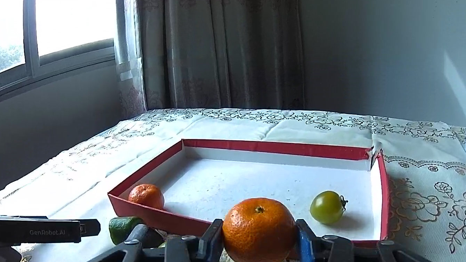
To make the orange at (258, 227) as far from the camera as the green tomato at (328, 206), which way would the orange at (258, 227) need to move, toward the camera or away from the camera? away from the camera
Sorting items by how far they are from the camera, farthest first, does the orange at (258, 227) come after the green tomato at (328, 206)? yes
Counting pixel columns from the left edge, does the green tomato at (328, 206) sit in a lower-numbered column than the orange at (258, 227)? no
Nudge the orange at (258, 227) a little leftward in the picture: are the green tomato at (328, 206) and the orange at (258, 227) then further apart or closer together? further apart
